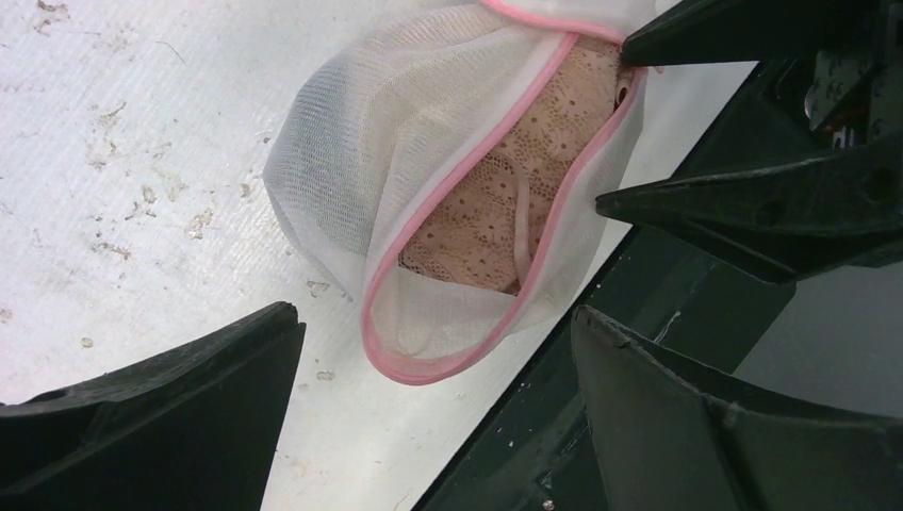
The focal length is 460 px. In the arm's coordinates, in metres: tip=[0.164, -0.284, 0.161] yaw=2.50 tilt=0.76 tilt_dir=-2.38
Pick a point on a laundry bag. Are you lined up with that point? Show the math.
Laundry bag: at (456, 141)
Going straight down, the gripper lands at: (420, 286)
Error right in the image ≈ 0.017 m
Error up in the image ≈ 0.061 m
Image right, in the arm's axes = (cos(yaw), sin(yaw)) = (cos(2.50), sin(2.50)) = (-0.801, 0.598)
Image up, in the arm's axes = (-sin(yaw), cos(yaw)) = (-0.598, -0.801)
Move = error right × image right + error up × image up = 0.017 × (-0.801, 0.598) + 0.061 × (-0.598, -0.801) = (-0.050, -0.039) m
Target = tip + move = (0.164, -0.284) + (-0.050, -0.039) = (0.114, -0.323) m
Length of the move = √((-0.050)² + (-0.039)²) = 0.063 m
Lined up (within 0.02 m)? 0.063 ≥ 0.02, so no
